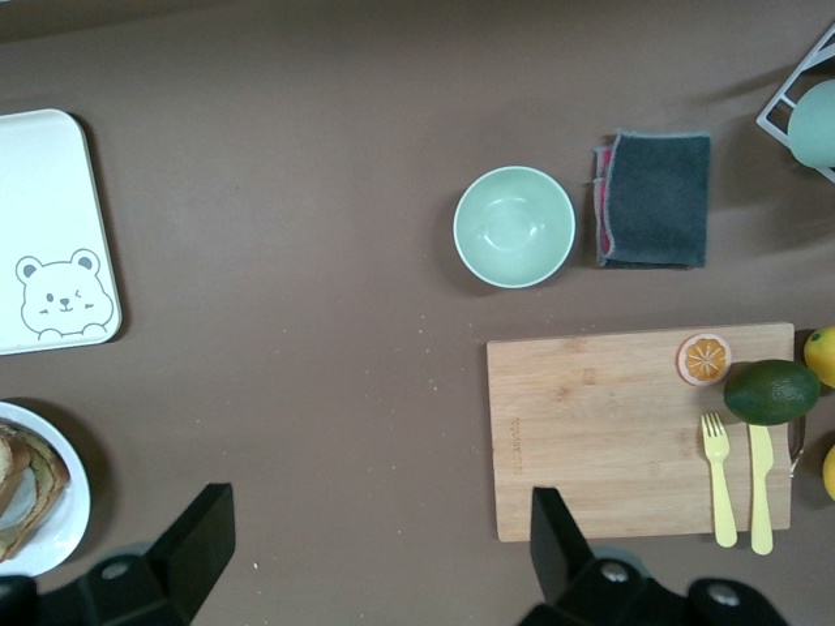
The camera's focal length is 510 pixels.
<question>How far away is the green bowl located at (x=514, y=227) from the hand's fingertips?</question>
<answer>42.4 cm.</answer>
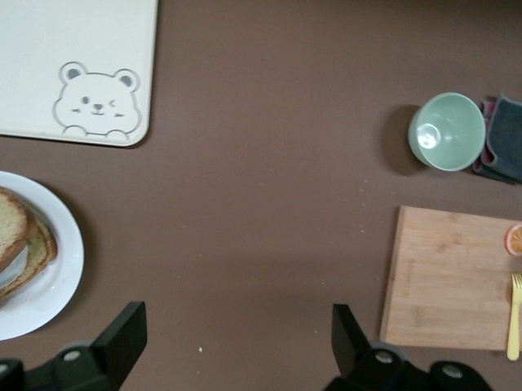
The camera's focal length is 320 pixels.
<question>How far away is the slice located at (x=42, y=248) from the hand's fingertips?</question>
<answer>39.6 cm.</answer>
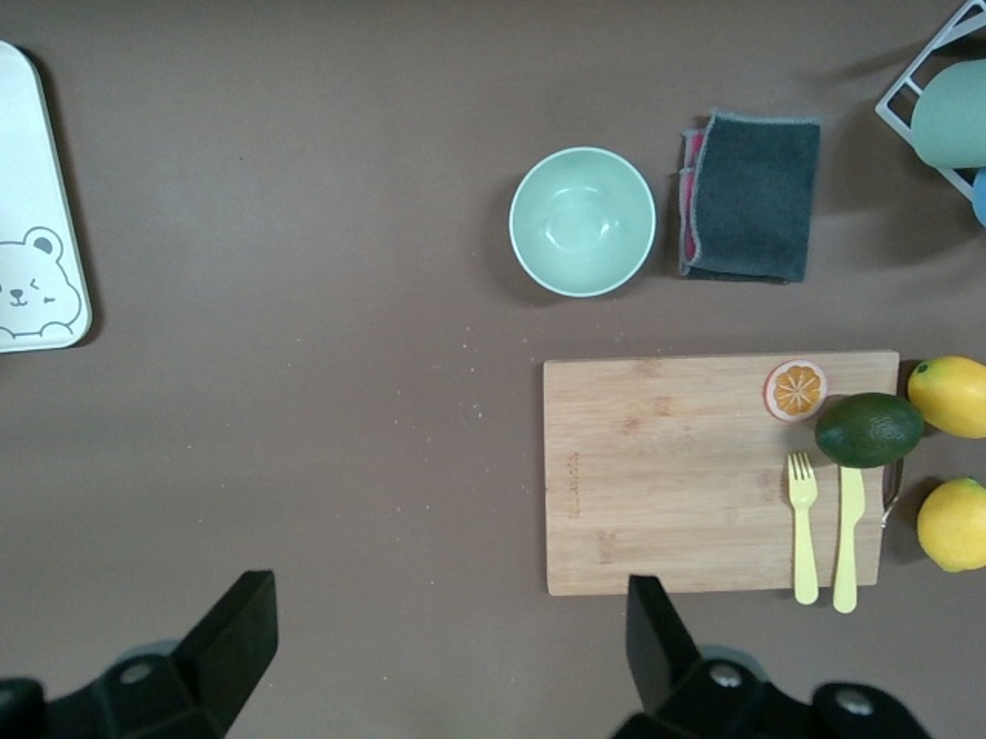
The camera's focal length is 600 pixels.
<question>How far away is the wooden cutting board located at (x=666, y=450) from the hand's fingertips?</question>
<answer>43.8 cm.</answer>
